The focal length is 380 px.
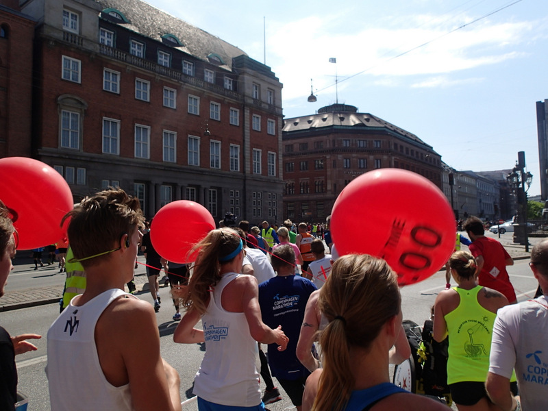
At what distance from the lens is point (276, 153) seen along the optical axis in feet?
137

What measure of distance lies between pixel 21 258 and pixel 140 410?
24365mm

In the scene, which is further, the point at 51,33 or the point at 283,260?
the point at 51,33

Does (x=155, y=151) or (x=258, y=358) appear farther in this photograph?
(x=155, y=151)

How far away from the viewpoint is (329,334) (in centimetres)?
150

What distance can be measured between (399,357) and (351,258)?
4.01ft

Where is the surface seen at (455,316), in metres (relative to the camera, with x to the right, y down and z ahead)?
(1.60, 0.98, 3.37)

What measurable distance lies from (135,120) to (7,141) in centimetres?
891

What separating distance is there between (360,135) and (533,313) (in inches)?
2882

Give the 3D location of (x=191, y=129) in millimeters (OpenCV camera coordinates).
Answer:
(-7285, -6741, 33594)

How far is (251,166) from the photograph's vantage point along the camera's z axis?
38.8 meters

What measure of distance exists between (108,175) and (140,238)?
28.0 meters

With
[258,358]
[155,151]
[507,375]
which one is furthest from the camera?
[155,151]

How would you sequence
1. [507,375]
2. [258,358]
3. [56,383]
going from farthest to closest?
[258,358], [507,375], [56,383]

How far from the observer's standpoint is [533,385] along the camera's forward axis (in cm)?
232

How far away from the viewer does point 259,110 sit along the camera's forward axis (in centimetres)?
3975

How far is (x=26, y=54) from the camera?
2388 cm

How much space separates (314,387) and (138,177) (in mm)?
29875

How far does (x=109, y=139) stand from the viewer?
2794 cm

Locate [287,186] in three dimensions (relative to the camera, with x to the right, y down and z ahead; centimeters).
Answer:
(264, -372, 7519)

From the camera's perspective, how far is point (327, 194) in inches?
2768

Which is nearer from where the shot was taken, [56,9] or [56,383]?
[56,383]

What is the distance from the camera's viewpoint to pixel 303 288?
3709 mm
